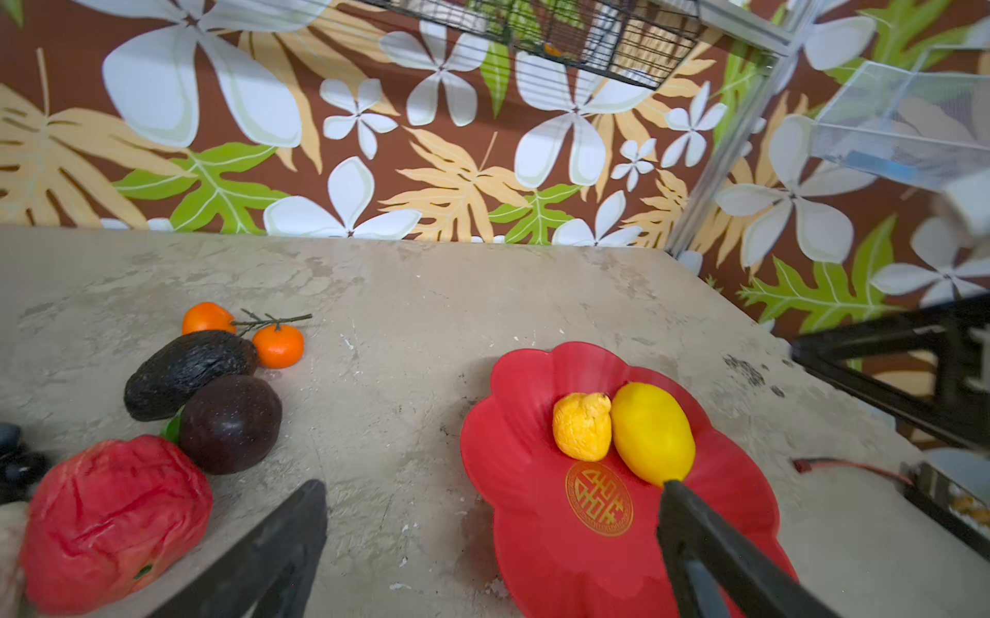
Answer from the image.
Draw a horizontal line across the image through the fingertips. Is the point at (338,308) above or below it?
above
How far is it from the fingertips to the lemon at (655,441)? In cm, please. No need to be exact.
approx. 25 cm
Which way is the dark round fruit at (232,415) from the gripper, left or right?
left
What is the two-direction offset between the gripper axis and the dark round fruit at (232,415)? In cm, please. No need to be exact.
left 17 cm; down 7 cm
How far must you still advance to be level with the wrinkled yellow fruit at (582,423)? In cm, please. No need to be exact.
approx. 16 cm
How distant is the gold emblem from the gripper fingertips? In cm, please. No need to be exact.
approx. 25 cm
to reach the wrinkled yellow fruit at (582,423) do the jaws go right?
yes
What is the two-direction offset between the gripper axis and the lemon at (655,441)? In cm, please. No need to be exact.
right 14 cm; down 14 cm
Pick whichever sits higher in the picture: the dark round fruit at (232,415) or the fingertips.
the dark round fruit at (232,415)
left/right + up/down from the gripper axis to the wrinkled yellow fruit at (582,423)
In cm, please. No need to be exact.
right 8 cm; down 13 cm
